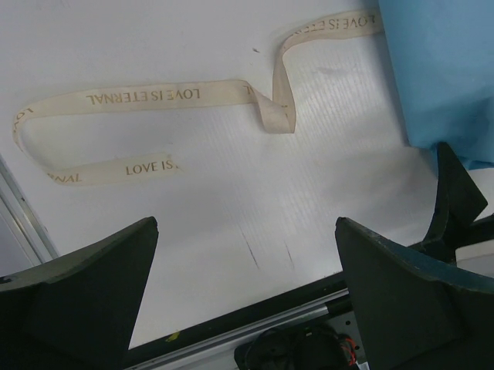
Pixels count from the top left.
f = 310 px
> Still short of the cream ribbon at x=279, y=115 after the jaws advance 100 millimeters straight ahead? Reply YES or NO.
YES
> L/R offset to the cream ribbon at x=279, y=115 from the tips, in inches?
It's 1.4 inches right.
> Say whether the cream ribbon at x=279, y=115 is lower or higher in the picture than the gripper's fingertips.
In the picture, the cream ribbon at x=279, y=115 appears higher than the gripper's fingertips.
